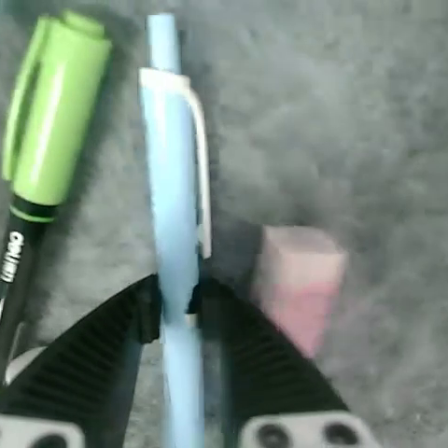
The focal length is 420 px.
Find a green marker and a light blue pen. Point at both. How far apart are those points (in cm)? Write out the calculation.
Green marker: pixel (45, 140), depth: about 9.4 cm
Light blue pen: pixel (172, 215), depth: about 10.9 cm
Offset across the image: about 3.2 cm
Depth offset = 10.9 - 9.4 = 1.5 cm
Total distance = sqrt(offset across the image^2 + depth offset^2) = sqrt(3.2^2 + 1.5^2) = 3.5 cm
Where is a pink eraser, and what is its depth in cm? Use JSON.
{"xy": [297, 285], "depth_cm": 10.6}
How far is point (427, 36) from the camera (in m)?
0.094
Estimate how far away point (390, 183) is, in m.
0.109
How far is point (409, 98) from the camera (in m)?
0.100
